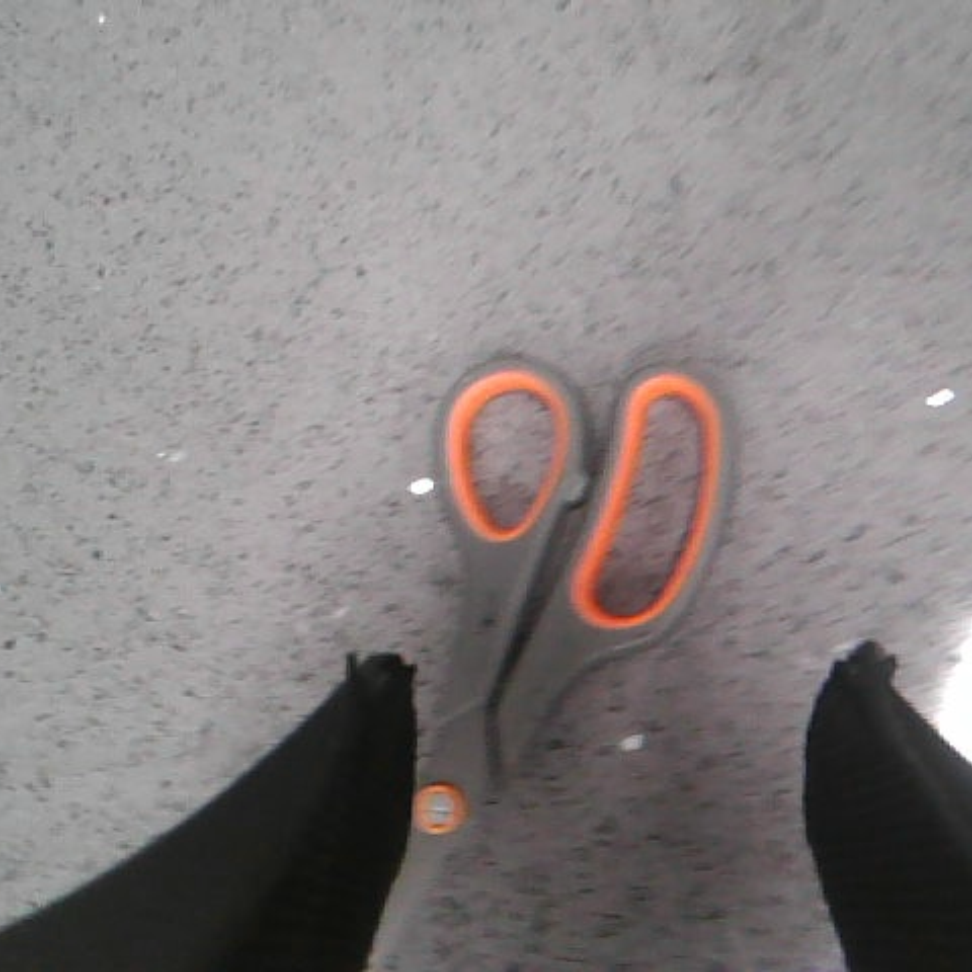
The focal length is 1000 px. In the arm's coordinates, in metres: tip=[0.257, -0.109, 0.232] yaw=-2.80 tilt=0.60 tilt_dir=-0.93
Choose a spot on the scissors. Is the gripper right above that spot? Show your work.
Scissors: at (515, 667)
Where the gripper would land: (704, 694)
Offset right in the picture ≈ -0.045 m
Offset up in the picture ≈ 0.005 m
Picture right, in the arm's axes = (cos(yaw), sin(yaw)) = (cos(-2.80), sin(-2.80)) = (-0.942, -0.335)
Picture up, in the arm's axes = (-sin(yaw), cos(yaw)) = (0.335, -0.942)
Move = offset right · picture right + offset up · picture up = -0.045 · (-0.942, -0.335) + 0.005 · (0.335, -0.942) = (0.044, 0.010) m
New position = tip + move = (0.257, -0.109) + (0.044, 0.010) = (0.301, -0.099) m
Length of the move = √(0.044² + 0.010²) = 0.045 m
Lined up (within 0.02 m)? 0.045 ≥ 0.02, so no
